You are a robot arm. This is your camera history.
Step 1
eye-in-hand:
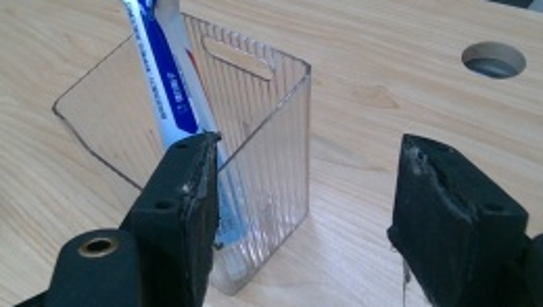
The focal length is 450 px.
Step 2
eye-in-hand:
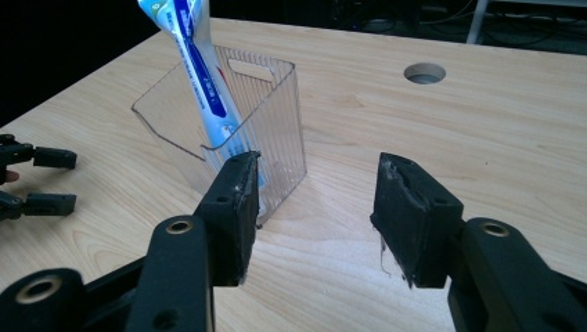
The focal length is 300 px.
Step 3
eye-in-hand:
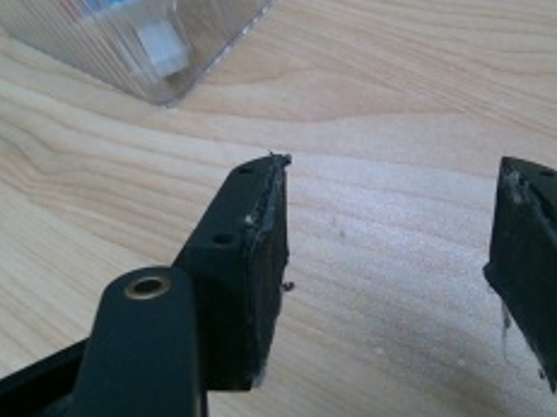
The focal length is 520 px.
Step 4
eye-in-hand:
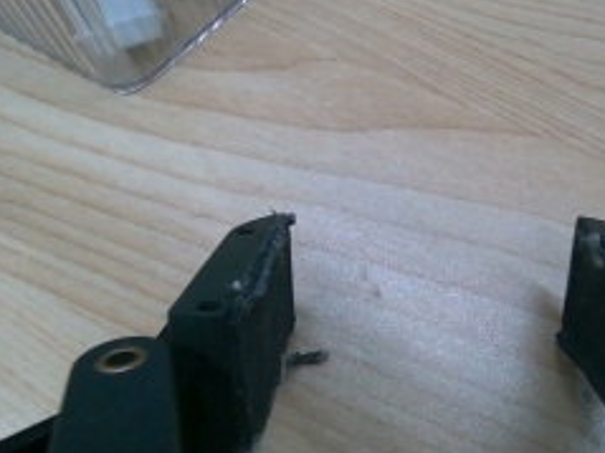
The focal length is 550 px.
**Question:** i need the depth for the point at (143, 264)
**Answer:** The camera is 12.0 cm from the point at (143, 264).

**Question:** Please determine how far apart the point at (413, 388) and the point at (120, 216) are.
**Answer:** Estimated: 7.3 cm.

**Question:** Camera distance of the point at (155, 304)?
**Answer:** I'd say 11.5 cm.

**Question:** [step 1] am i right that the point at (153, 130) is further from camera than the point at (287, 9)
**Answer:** No.

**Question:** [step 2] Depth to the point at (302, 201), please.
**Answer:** The camera is 27.9 cm from the point at (302, 201).

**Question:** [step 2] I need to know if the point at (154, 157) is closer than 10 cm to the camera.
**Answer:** No.

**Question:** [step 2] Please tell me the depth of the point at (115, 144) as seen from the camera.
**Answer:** It's 38.9 cm away.

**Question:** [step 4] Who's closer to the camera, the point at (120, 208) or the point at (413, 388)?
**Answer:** The point at (413, 388) is in front.

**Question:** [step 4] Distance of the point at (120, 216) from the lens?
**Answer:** Roughly 12.7 cm from the viewpoint.

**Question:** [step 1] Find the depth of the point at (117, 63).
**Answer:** 25.5 cm.

